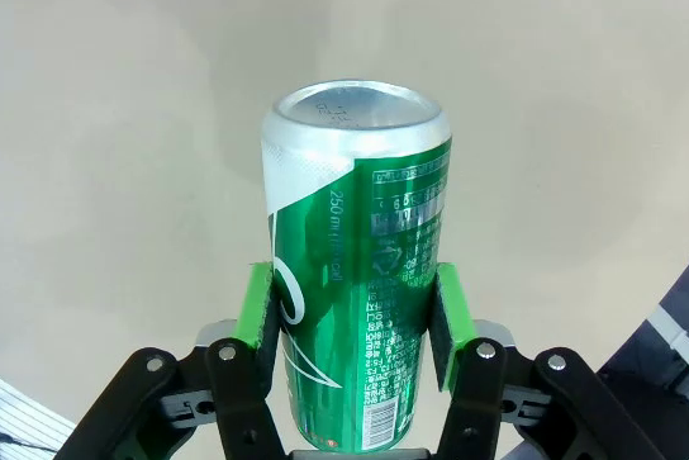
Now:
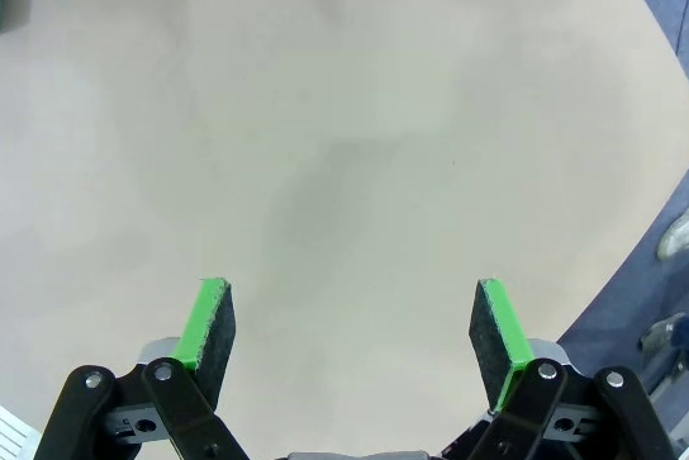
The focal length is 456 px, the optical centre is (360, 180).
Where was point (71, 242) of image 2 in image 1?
[162, 313]
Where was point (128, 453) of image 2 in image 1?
on the gripper
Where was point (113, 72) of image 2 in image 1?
[169, 154]
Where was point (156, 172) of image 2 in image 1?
[235, 243]
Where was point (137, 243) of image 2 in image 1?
[228, 306]
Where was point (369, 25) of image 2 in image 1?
[436, 62]
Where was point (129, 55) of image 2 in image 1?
[182, 133]
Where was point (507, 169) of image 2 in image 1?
[589, 184]
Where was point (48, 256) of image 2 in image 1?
[142, 327]
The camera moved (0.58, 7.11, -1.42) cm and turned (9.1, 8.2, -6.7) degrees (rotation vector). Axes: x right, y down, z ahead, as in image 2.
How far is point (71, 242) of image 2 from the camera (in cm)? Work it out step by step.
Match in image 1: (162, 313)
Lens distortion: too large to triangulate
Estimated depth: about 25.1 cm
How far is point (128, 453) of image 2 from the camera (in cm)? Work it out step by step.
Match in image 1: it moves with the camera, so can't triangulate
Estimated depth: about 8.6 cm
